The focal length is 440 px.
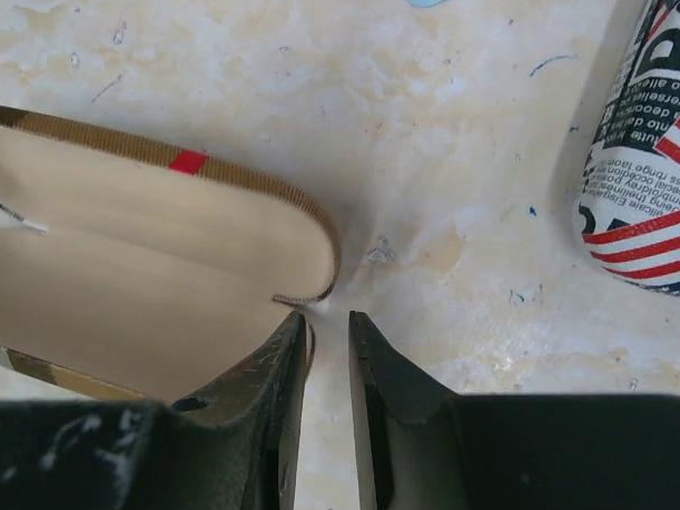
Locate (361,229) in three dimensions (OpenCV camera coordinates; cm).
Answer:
(0.9, -1.0, 18.2)

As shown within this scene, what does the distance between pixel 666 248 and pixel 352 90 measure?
0.416 ft

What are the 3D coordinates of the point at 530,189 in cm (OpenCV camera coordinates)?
(7.5, -2.6, 17.2)

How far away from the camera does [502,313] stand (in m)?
0.17

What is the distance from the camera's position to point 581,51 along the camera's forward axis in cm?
16.9

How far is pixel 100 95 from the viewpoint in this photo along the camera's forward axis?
0.20 meters

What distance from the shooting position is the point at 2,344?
0.470ft

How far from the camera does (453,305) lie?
0.18 m

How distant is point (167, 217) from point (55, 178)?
0.04 metres

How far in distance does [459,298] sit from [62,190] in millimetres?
162

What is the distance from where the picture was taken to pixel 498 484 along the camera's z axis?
32 mm

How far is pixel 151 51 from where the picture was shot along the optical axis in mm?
196

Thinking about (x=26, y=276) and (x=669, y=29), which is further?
(x=26, y=276)

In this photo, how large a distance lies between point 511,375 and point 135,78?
0.680ft

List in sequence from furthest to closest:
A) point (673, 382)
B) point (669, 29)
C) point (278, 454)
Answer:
point (673, 382) → point (669, 29) → point (278, 454)

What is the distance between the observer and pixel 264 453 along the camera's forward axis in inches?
2.69

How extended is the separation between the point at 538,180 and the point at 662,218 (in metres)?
0.05

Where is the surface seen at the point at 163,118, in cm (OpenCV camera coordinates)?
(-7.9, -6.1, 19.5)

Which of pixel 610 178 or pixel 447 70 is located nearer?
pixel 610 178

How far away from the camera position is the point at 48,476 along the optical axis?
0.098 ft

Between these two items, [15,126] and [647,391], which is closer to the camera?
[15,126]

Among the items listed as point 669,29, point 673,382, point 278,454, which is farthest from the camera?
point 673,382
